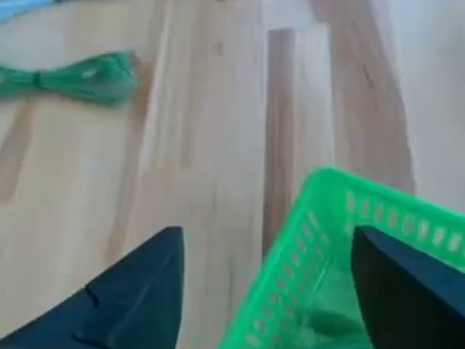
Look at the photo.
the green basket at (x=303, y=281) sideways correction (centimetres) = right 3
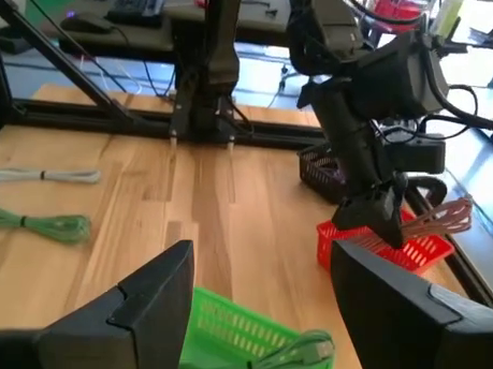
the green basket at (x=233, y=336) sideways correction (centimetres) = left 1
